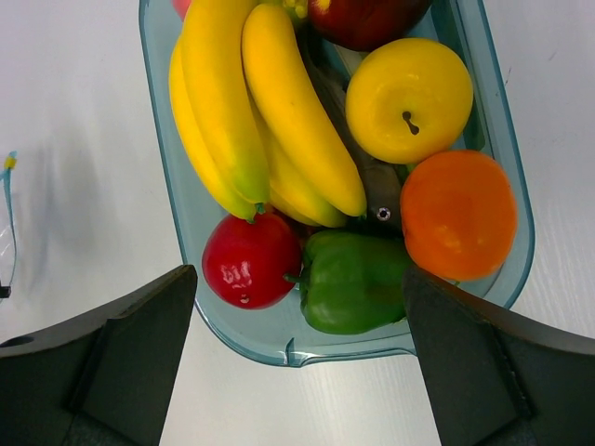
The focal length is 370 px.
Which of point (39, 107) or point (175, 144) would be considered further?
point (39, 107)

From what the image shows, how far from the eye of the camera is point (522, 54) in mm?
283

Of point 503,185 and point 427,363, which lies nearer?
point 427,363

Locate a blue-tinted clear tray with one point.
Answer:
(307, 353)

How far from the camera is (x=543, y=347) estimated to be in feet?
0.218

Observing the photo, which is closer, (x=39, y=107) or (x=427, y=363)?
(x=427, y=363)

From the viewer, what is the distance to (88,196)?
17.55 inches

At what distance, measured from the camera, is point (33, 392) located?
0.060m

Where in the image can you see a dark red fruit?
(363, 19)

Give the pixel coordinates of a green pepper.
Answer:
(353, 279)

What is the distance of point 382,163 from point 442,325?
0.596ft

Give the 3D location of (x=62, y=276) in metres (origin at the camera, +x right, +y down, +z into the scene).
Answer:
(-0.307, 0.064, 0.464)

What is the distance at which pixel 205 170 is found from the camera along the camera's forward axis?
9.84 inches

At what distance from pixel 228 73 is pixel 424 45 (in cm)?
11.7

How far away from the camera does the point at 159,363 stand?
0.367 feet

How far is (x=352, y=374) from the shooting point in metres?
0.337

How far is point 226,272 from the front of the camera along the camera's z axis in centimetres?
26.3

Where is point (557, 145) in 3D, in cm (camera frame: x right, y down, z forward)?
(19.7, -6.3, 27.7)

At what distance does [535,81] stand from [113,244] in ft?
1.494

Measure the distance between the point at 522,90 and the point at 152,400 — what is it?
1.060ft
